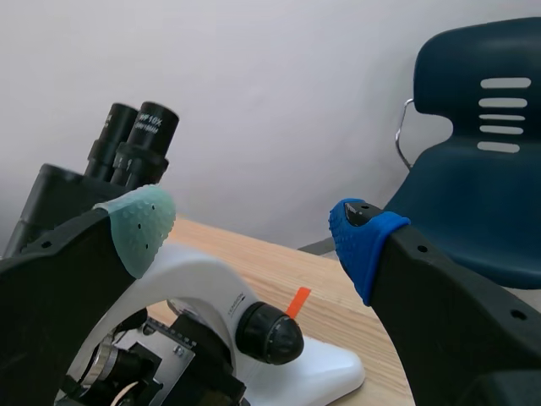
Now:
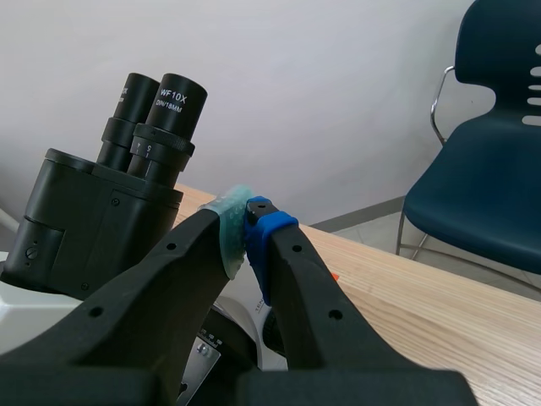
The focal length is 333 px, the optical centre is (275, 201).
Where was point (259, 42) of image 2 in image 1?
[234, 79]
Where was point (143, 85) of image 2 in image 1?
[124, 113]
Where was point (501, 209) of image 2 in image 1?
[464, 227]
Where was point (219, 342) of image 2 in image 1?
[193, 343]
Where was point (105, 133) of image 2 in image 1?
[91, 152]
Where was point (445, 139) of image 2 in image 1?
[411, 165]
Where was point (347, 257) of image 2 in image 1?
[318, 272]
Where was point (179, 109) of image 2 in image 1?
[155, 130]
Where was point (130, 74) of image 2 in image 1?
[114, 104]
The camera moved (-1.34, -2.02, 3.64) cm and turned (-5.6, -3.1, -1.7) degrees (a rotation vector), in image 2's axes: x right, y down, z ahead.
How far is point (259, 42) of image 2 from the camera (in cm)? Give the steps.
Same point in image 1: (234, 79)
Lens distortion: small
Without the rotation = (234, 79) rotated by (5.6, 3.1, 1.7) degrees = (255, 40)
Shift in x = 255 - 259 = -4 px, too small to triangulate
Estimated depth ≈ 92.2 cm
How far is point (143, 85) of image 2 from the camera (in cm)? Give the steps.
Same point in image 1: (124, 113)
Lens distortion: small
Without the rotation = (124, 113) rotated by (5.6, 3.1, 1.7) degrees = (144, 75)
Shift in y = 75 - 85 = -10 px
Pixels from centre = 75 - 201 = -126 px
Depth = (focal length * move down - pixels from centre * move ahead) / shift = (333 * (-2.02) - (-126) * 3.64) / (-10) = (-672.66 - (-458.64)) / (-10) = -214.02 / (-10) = 21.4 cm
